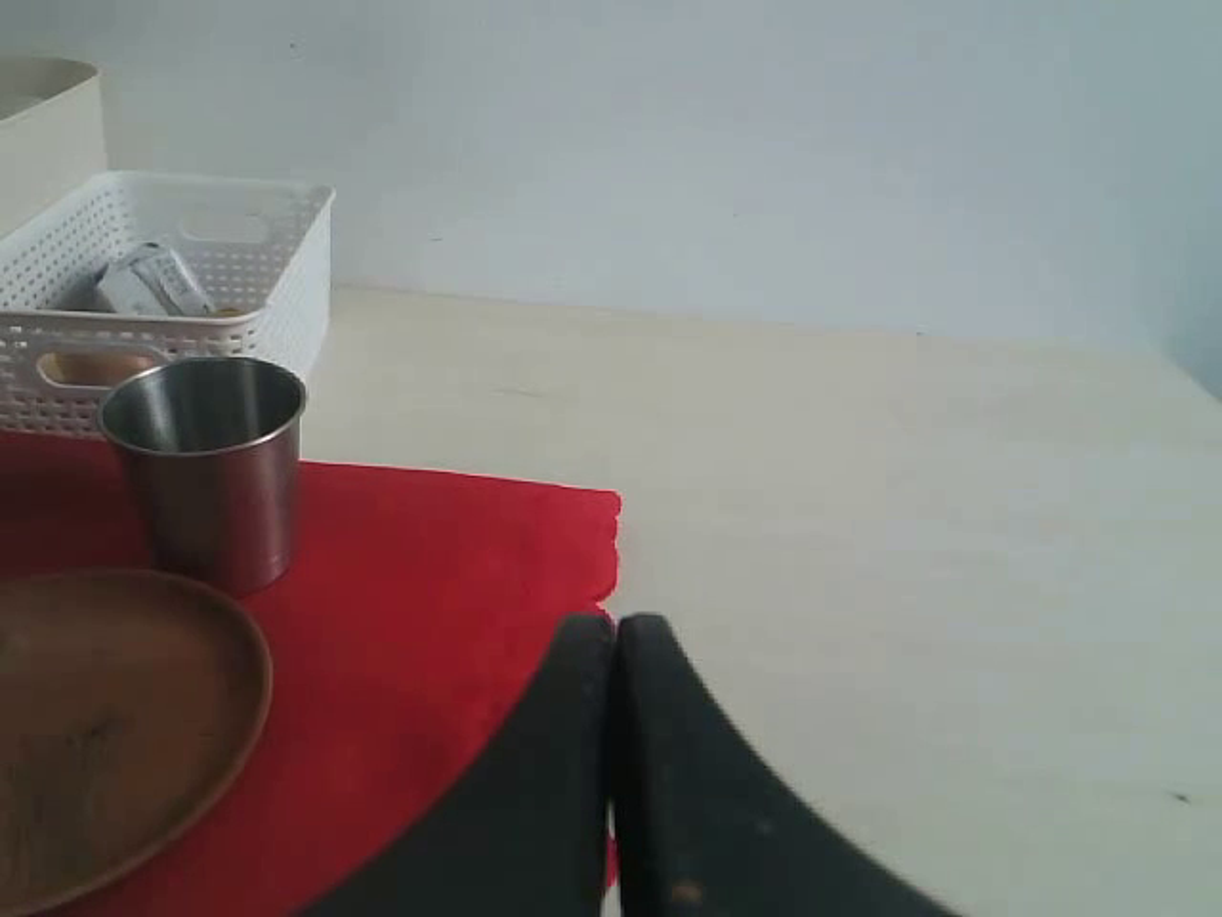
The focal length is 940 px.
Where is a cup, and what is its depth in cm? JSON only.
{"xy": [201, 430], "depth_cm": 41.4}
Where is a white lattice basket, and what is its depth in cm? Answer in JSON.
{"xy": [252, 239], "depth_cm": 62.4}
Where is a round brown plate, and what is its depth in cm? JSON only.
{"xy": [134, 673], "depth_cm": 34.8}
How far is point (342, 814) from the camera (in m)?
0.31
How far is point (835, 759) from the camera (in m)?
0.36
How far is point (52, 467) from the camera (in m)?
0.45
